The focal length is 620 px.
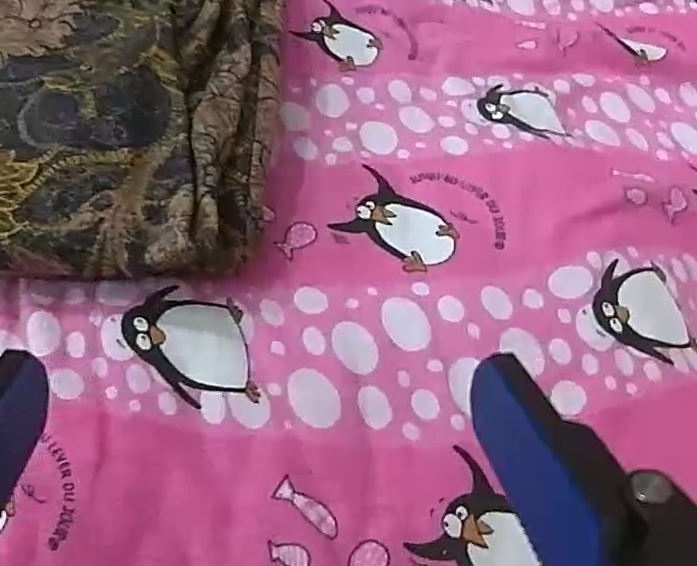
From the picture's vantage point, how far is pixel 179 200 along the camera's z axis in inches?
9.15

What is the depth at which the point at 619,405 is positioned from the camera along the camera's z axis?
0.219 meters

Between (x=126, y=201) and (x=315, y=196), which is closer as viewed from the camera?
(x=126, y=201)

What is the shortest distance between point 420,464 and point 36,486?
134mm

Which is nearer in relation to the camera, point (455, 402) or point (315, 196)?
point (455, 402)

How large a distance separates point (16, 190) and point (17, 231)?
25 millimetres

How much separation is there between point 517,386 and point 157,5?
30.1 cm

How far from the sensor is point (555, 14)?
0.378 m

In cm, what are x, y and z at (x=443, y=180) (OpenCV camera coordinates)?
(4.5, -4.7, 28.5)

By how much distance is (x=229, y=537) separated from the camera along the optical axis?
189 millimetres

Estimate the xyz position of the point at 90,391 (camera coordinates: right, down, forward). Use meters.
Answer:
(-0.094, 0.043, 0.212)

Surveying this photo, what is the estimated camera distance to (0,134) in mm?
254

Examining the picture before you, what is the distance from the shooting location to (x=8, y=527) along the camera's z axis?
0.173 meters

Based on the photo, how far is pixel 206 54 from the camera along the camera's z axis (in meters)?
0.283

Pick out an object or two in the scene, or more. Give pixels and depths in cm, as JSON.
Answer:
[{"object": "garment", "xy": [92, 110], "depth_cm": 24.8}]

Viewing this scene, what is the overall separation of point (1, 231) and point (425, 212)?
18.4 cm

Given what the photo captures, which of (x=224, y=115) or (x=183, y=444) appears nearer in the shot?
(x=183, y=444)

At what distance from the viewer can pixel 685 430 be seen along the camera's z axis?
0.214 meters
